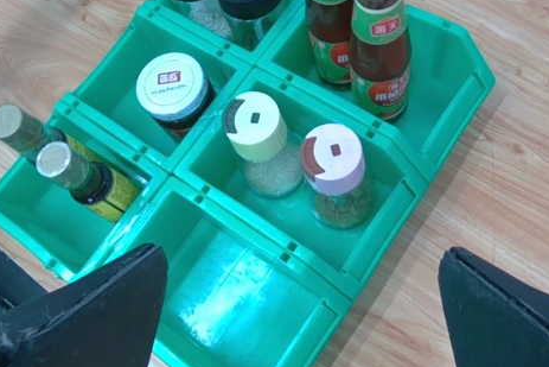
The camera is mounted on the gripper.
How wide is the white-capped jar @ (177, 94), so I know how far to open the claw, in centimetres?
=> 6.5 cm
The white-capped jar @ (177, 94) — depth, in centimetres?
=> 43.3 cm
